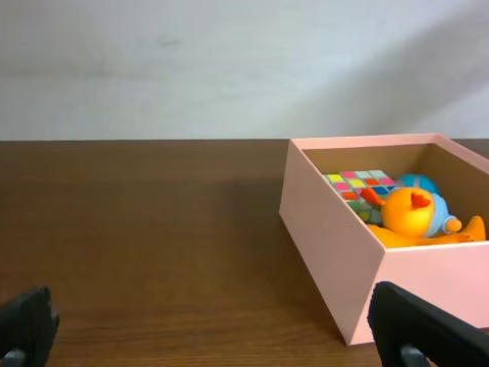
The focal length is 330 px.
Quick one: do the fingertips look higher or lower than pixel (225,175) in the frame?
Lower.
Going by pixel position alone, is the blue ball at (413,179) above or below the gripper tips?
Above.
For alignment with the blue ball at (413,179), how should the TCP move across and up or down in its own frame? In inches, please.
Right by 9.1 inches, then down by 3.6 inches.
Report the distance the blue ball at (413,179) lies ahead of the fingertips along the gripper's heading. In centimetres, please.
~27.7 centimetres.
